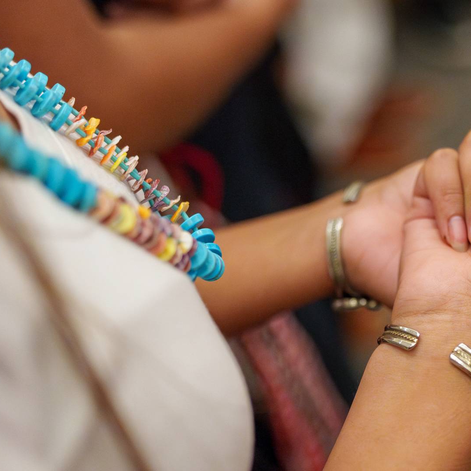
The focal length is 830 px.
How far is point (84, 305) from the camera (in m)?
0.258
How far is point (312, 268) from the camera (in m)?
0.425
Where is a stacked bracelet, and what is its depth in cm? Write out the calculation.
Location: (338, 261)
Opposite edges: (346, 189), (348, 309)
Apparent size = √((348 - 346)² + (309 - 189)²) = 120 px
Actual size ≈ 6.2 cm
Distance = focal length × actual size / apparent size = 830 × 6.2 / 120 = 42.9 cm
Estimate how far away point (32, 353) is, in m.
0.254
